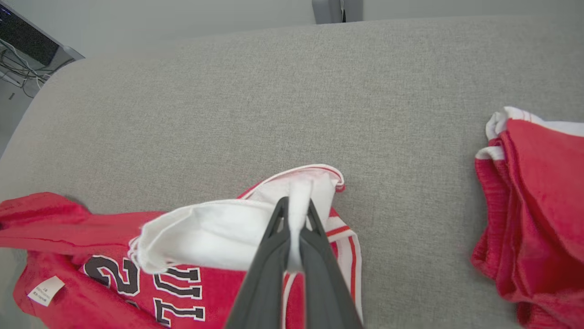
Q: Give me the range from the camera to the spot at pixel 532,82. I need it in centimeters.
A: 20.0 cm.
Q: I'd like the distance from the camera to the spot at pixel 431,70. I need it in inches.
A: 9.0 in.
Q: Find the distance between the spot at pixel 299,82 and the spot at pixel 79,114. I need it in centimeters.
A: 38.7 cm.
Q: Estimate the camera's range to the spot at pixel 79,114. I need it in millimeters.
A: 372 mm.
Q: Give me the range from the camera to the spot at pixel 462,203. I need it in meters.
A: 0.174 m.
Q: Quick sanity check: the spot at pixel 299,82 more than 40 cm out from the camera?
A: No.
